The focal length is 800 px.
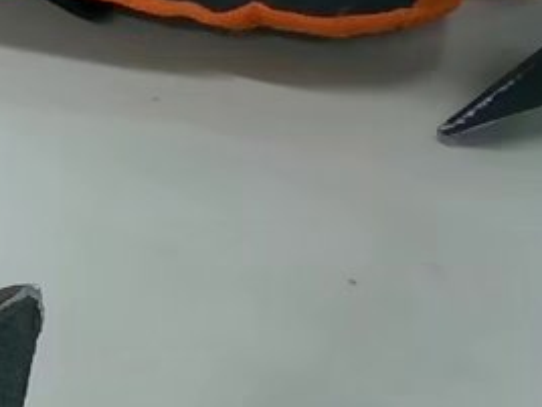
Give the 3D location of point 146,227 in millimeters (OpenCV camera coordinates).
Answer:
(-25, 5, 160)

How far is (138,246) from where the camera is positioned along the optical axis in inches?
6.17

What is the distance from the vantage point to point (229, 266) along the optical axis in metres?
0.155

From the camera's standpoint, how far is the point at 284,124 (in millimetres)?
180

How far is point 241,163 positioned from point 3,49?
0.070 metres

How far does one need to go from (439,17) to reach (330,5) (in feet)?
0.103

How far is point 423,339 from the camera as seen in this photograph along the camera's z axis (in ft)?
0.476

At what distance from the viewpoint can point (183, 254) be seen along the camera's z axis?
156 mm

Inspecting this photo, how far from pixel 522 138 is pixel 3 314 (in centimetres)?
12.6

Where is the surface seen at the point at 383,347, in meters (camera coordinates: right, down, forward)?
(0.020, 0.026, 0.144)

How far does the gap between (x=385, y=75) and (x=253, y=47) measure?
3.3cm

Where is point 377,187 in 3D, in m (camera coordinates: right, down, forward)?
(0.022, -0.003, 0.168)

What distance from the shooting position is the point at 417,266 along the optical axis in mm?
156

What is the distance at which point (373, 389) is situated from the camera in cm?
13.9

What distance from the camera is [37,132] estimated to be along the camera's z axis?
17.7 centimetres

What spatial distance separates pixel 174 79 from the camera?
0.189 m
